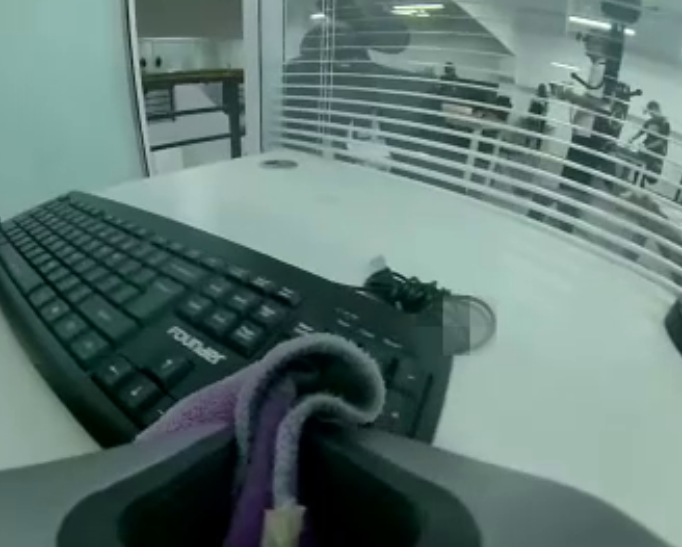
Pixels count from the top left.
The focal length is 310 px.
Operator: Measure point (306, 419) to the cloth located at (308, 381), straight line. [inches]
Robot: It comes to 0.5 inches.
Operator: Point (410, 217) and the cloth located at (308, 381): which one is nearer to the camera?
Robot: Going with the cloth located at (308, 381).
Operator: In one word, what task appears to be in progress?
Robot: Cleaning
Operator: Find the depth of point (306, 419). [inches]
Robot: 3.7 inches or so.
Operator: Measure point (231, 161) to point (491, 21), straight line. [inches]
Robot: They're about 18.0 inches apart.
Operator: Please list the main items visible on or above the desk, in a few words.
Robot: Keyboard, cloth, coiled cable, gripper
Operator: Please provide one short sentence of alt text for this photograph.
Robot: A gripper holds a folded purple and grey cloth over a black keyboard on a white desk.
